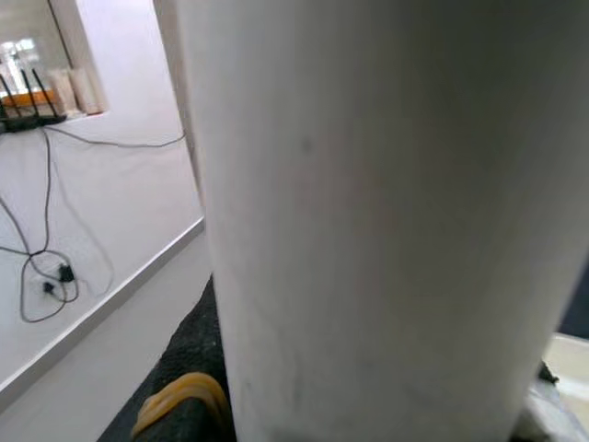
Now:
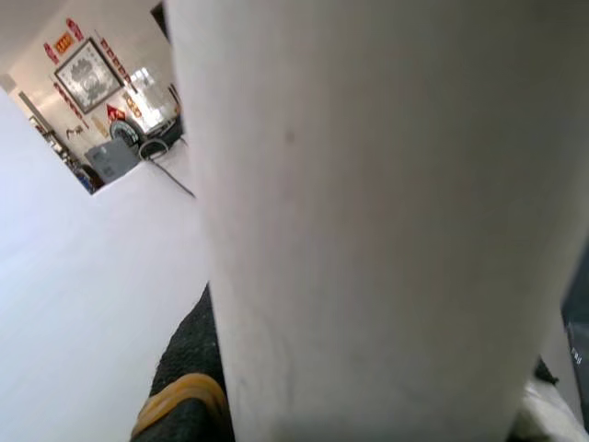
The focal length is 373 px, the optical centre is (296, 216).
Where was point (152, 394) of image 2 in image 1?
on the gripper
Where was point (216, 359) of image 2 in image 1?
on the gripper
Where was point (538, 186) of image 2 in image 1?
out of view
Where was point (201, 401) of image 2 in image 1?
on the gripper
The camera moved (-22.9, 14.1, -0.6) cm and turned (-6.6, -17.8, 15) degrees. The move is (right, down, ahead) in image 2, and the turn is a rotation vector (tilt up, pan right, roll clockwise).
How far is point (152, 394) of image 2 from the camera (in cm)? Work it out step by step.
Same point in image 1: it moves with the camera, so can't triangulate
Estimated depth ≈ 6.6 cm
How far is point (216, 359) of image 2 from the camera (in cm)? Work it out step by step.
Same point in image 1: it moves with the camera, so can't triangulate
Estimated depth ≈ 6.9 cm
